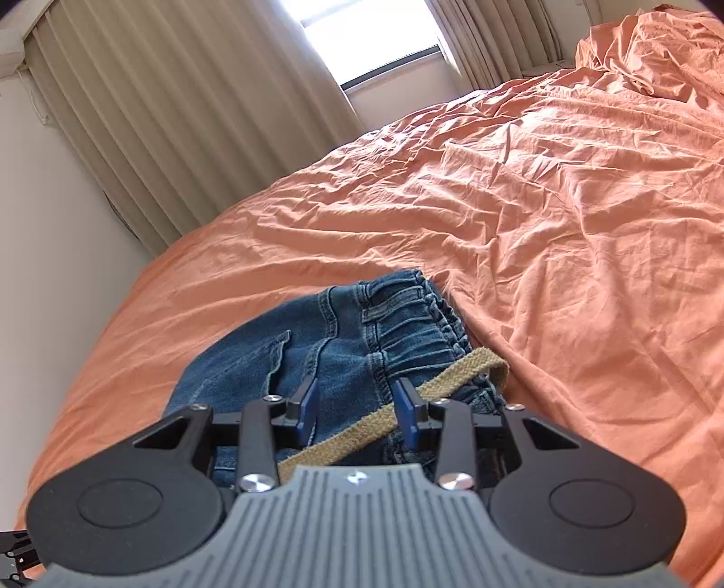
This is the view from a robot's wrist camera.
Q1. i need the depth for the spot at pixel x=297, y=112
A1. It's about 57.1 inches away.

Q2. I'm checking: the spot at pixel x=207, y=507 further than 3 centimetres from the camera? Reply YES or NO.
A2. YES

